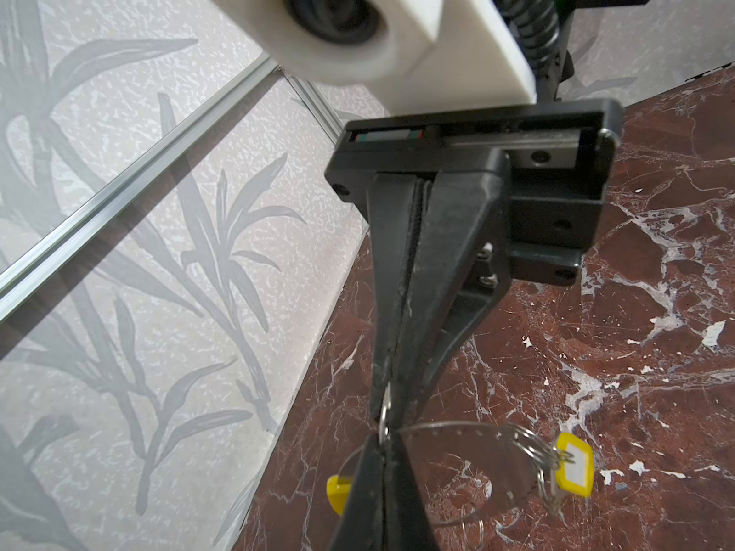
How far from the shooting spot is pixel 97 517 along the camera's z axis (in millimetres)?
402

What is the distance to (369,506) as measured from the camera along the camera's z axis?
0.07 m

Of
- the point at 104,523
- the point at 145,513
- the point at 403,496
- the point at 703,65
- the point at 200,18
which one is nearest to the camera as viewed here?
the point at 403,496

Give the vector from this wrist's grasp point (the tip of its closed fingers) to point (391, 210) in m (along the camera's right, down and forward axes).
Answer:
(0.003, -0.072, 0.013)

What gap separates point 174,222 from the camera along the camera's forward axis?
51.2cm

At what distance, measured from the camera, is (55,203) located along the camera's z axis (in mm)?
415

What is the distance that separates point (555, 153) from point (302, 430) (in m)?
0.52

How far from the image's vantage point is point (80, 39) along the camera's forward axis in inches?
18.00

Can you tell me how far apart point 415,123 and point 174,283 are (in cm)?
50.3

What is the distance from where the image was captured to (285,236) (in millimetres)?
660

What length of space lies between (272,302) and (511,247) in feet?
1.81

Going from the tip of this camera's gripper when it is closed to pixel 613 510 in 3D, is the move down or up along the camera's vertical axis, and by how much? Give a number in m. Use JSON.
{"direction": "down", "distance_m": 0.127}

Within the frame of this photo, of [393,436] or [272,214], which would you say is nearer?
[393,436]

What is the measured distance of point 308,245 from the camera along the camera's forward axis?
0.70 meters

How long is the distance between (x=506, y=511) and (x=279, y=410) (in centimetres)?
42.4

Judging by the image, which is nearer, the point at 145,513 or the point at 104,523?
the point at 104,523

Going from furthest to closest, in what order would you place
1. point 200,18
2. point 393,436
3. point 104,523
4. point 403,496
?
point 200,18, point 104,523, point 393,436, point 403,496

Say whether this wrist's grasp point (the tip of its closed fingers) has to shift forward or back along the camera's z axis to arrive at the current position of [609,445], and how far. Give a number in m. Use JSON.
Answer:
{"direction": "forward", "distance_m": 0.168}

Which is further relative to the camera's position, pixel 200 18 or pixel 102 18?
pixel 200 18

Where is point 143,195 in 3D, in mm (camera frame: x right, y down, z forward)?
(-335, -113, 486)

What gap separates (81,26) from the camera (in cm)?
45.9

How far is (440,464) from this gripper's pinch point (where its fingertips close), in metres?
0.30

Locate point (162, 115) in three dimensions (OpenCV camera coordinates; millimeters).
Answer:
(-329, -243, 520)

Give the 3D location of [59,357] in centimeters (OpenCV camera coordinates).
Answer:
(-37.2, 9.3, 40.0)

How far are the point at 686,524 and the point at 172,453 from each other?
0.58m

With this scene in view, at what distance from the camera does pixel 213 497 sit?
1.618 feet

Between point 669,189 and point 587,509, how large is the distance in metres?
0.36
